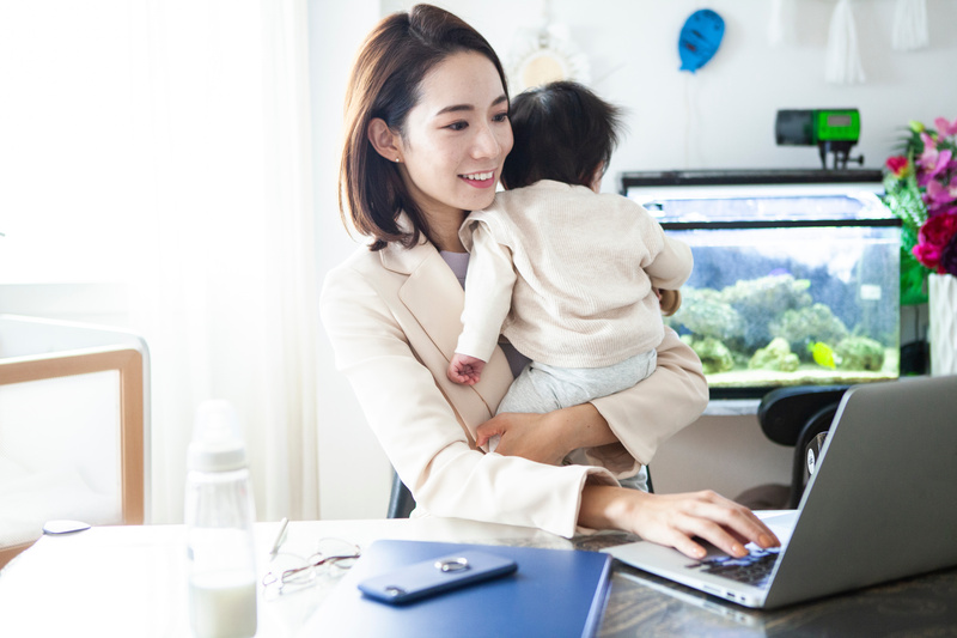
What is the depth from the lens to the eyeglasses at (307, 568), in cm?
86.0
